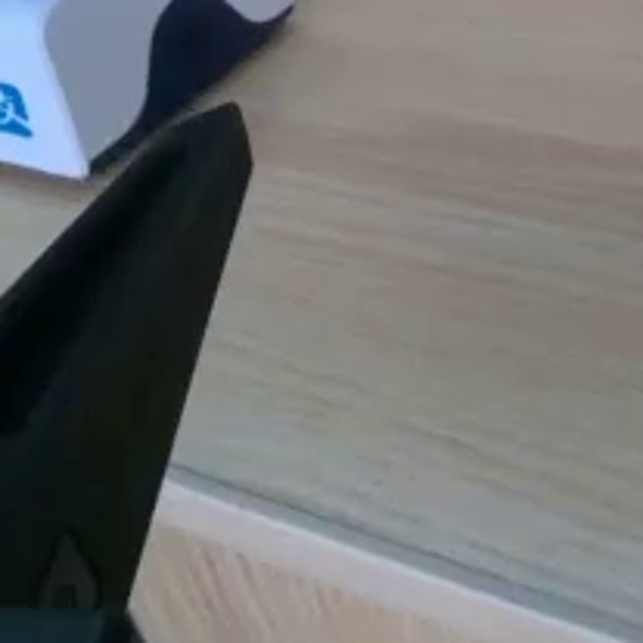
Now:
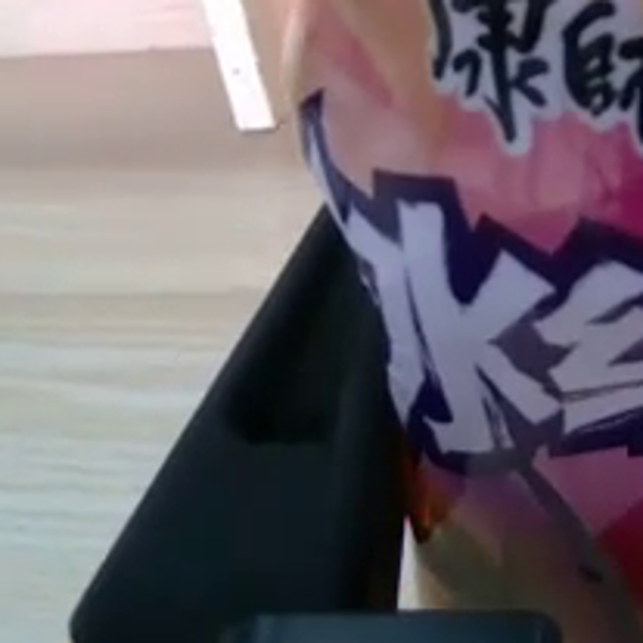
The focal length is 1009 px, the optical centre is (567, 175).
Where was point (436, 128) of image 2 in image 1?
moved
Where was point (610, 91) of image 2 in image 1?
moved
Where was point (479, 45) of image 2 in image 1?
moved
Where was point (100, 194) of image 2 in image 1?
out of view
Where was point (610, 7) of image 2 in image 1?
moved
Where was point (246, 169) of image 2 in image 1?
out of view
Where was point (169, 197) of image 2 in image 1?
out of view
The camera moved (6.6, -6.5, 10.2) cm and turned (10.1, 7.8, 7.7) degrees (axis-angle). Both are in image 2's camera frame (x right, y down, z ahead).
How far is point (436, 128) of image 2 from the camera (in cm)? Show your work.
Match in image 1: it moved, so can't triangulate
Estimated depth ≈ 6.6 cm
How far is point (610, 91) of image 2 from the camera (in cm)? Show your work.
Match in image 1: it moved, so can't triangulate
Estimated depth ≈ 6.2 cm
